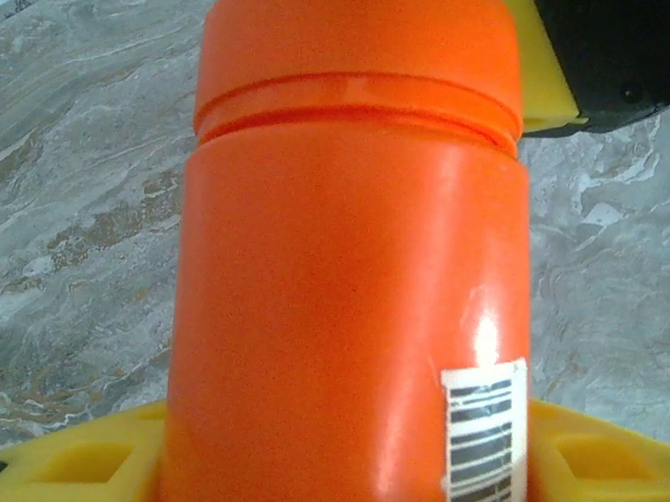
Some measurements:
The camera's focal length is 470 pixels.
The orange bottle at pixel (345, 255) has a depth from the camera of 5.3cm.
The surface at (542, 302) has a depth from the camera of 32.2cm.
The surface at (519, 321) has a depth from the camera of 6.1cm.
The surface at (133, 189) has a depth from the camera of 32.0cm.
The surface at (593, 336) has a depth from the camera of 31.4cm.
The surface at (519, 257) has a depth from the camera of 6.3cm.
